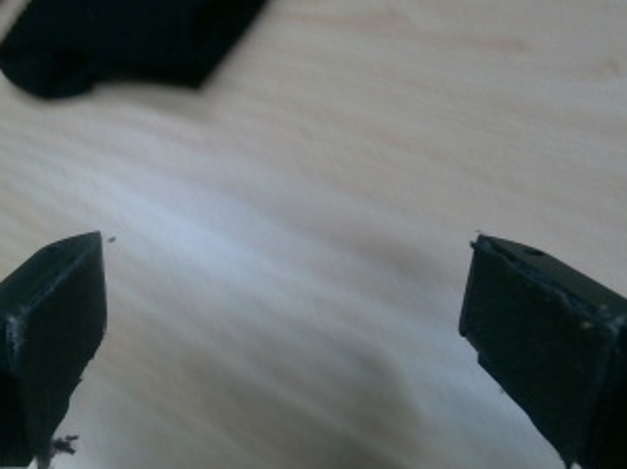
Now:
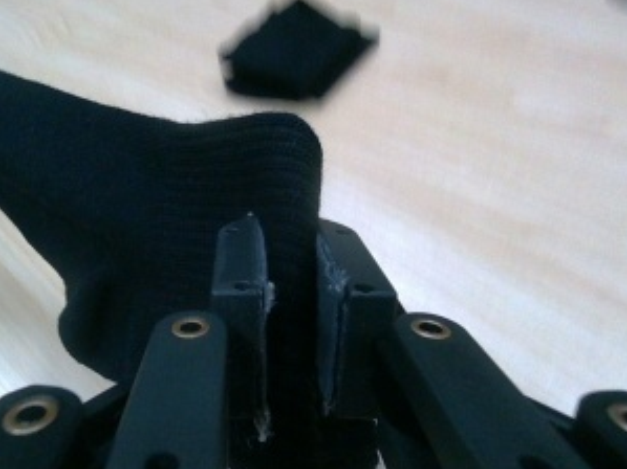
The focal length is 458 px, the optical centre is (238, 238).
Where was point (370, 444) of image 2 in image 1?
on the gripper
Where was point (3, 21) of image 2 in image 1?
out of view
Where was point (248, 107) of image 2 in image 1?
out of view
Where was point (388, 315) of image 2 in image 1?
on the gripper
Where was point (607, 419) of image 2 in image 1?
on the gripper
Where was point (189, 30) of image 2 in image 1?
out of view
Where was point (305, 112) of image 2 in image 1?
out of view
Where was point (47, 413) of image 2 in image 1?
on the gripper
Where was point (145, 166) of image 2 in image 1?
out of view
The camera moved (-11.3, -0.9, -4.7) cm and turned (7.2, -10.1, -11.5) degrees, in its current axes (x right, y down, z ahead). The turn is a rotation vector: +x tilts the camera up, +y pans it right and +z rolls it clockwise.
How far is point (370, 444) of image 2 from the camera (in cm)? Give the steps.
Match in image 1: it moves with the camera, so can't triangulate
Depth by eye ≈ 8.7 cm
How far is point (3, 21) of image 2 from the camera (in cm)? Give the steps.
Match in image 1: out of view, so can't triangulate
Depth by eye ≈ 41.1 cm
